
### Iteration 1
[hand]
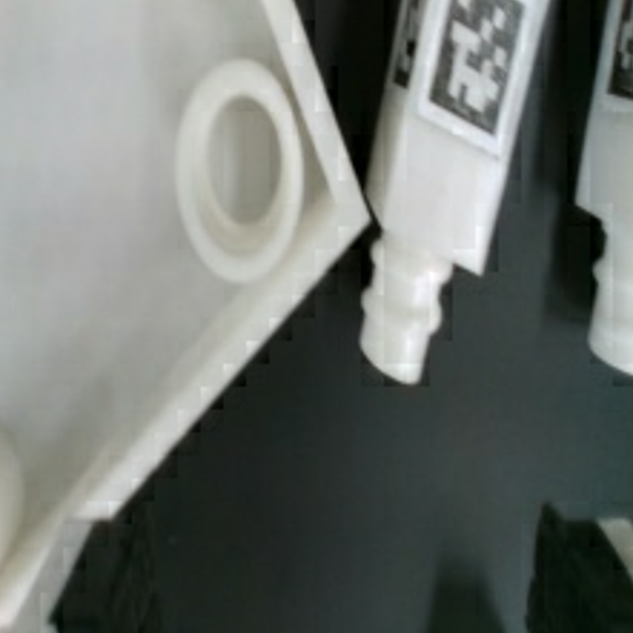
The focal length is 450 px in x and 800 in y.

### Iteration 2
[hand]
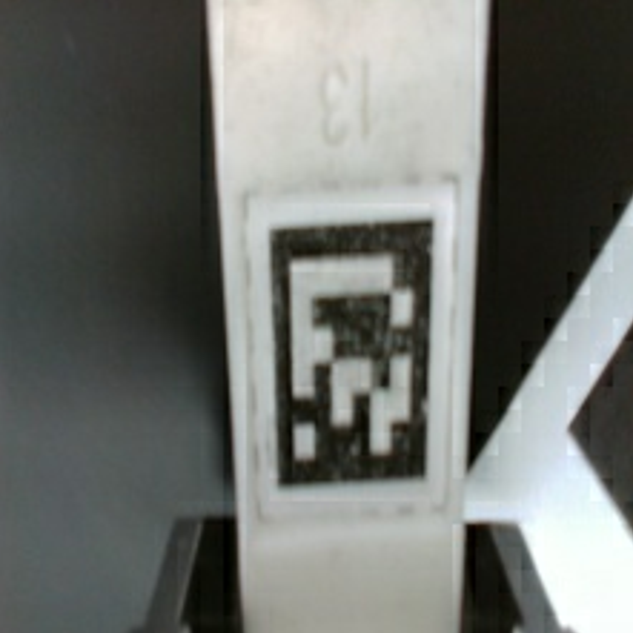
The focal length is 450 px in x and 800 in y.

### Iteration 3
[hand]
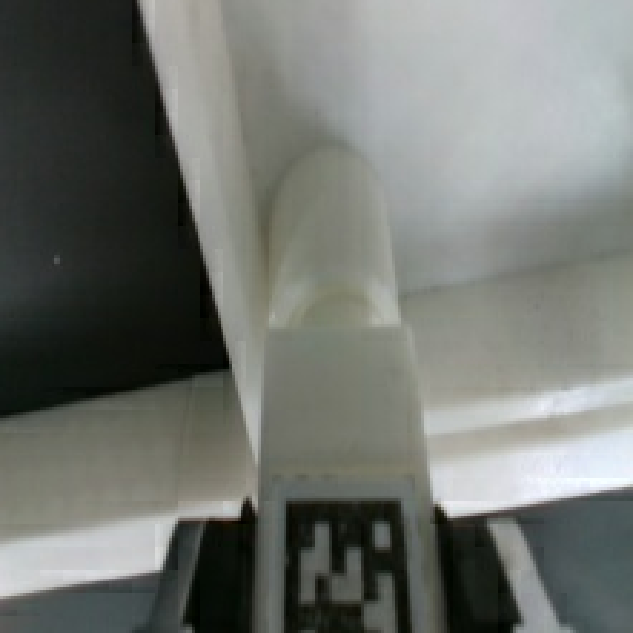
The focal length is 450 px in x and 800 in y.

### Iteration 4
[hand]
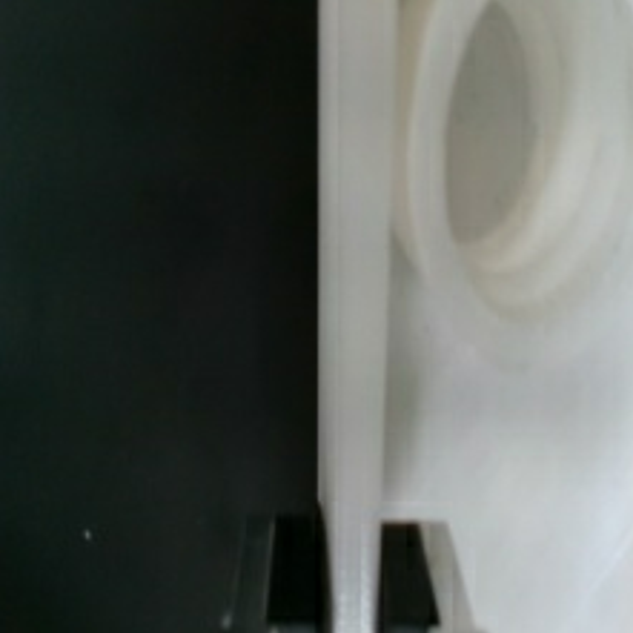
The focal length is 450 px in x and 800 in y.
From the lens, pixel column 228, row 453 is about 12.8 centimetres away.
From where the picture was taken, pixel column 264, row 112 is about 11.1 centimetres away.
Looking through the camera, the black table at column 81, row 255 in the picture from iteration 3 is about 13.8 centimetres away.
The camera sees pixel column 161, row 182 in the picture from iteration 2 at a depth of 8.4 centimetres.
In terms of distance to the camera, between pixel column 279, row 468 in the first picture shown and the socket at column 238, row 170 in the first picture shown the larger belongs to pixel column 279, row 468 in the first picture shown.
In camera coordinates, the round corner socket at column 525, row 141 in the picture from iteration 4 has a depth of 11.1 centimetres.
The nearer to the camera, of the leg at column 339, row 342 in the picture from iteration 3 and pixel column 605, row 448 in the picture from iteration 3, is the leg at column 339, row 342 in the picture from iteration 3.
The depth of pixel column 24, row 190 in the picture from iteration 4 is 11.5 centimetres.
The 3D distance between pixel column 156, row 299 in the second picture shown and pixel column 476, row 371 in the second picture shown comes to 6.4 centimetres.
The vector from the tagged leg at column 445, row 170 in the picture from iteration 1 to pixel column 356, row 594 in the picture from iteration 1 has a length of 10.5 centimetres.
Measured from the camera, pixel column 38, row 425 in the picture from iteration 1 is 15.7 centimetres away.
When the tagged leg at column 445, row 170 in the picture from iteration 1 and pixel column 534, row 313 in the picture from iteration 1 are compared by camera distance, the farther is pixel column 534, row 313 in the picture from iteration 1.
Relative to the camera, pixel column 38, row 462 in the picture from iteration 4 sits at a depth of 12.9 centimetres.
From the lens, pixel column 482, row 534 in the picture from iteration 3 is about 7.7 centimetres away.
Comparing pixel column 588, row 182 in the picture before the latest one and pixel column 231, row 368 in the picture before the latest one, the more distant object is pixel column 231, row 368 in the picture before the latest one.
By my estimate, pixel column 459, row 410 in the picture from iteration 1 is 16.8 centimetres from the camera.
